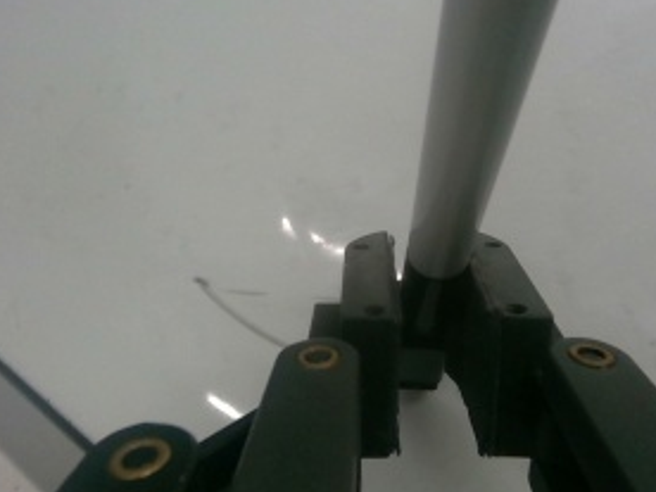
Q: Estimate the camera's range to the spot at (241, 322). A rough figure will do.
A: 14 cm
Q: Estimate the camera's range to the grey marker at pixel (481, 105). A rough figure will do.
A: 6 cm
Q: Compute the depth of the spot at (642, 253) in camera coordinates. A rough figure will do.
A: 11 cm
